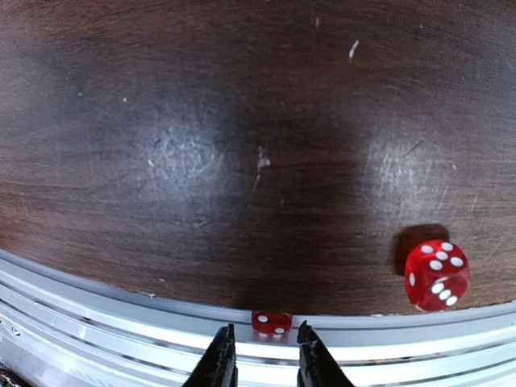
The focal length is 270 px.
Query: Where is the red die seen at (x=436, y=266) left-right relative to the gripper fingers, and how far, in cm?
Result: Just about 4.5 cm to the right.
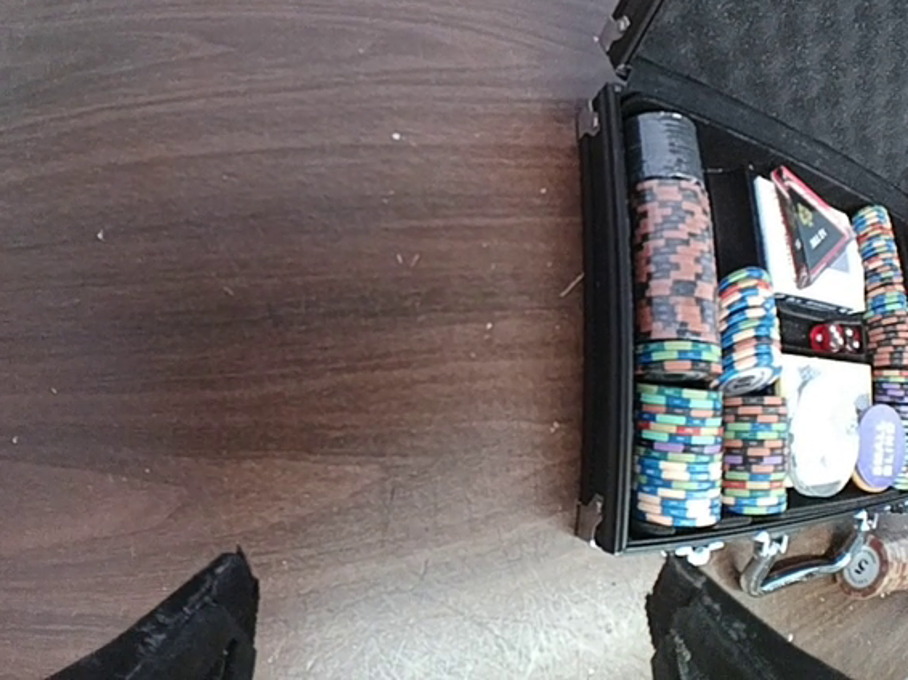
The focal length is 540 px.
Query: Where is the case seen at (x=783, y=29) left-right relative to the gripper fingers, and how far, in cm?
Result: Just about 16.6 cm to the right.
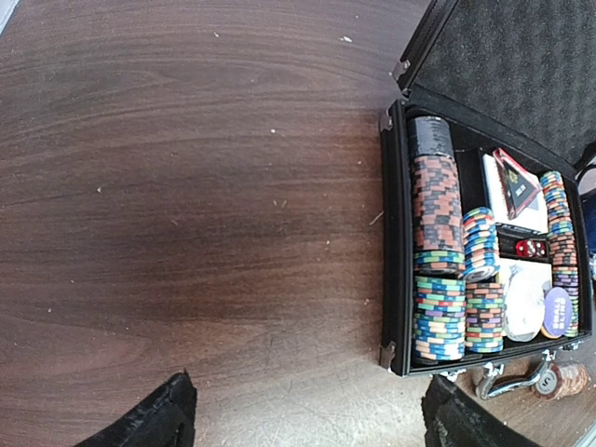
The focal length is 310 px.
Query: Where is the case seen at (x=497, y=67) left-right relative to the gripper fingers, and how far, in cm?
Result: Just about 16.0 cm to the right.
